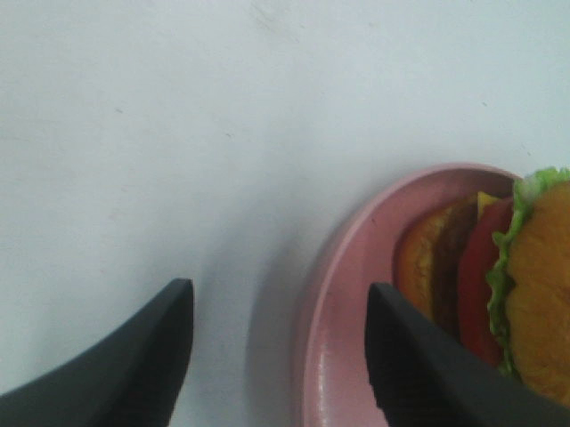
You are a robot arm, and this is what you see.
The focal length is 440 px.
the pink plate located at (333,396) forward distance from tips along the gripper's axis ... 41 mm
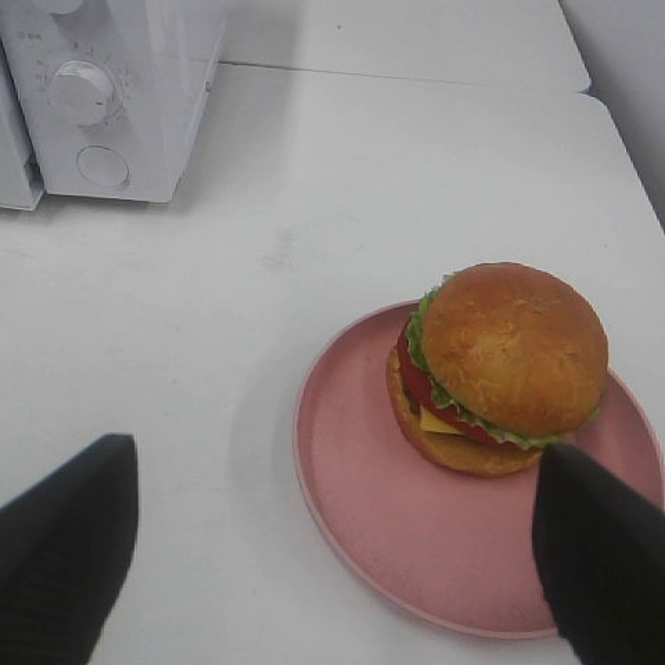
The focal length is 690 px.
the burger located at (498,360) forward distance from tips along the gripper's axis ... 194 mm
